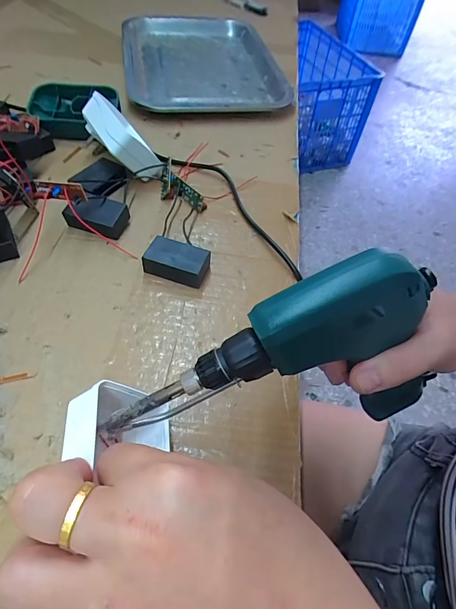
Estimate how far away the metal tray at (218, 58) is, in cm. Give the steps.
Edges: (125, 85), (291, 85)
Actual span ≈ 23.7 cm
Span in the image = 291 − 125 = 166 px
Focal length ≈ 370 px
Distance from the camera = focal length × actual span ÷ span in the image = 370 × 23.7 ÷ 166 = 52.8 cm
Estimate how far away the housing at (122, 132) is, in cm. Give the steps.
Edges: (86, 104), (159, 177)
Actual span ≈ 10.3 cm
Span in the image = √((159 − 86)² + (177 − 104)²) = 103 px
Distance from the camera = focal length × actual span ÷ span in the image = 370 × 10.3 ÷ 103 = 37.0 cm
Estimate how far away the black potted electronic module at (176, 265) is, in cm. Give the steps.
Edges: (145, 251), (208, 271)
Actual span ≈ 5.4 cm
Span in the image = √((208 − 145)² + (271 − 251)²) = 66 px
Distance from the camera = focal length × actual span ÷ span in the image = 370 × 5.4 ÷ 66 = 30.3 cm
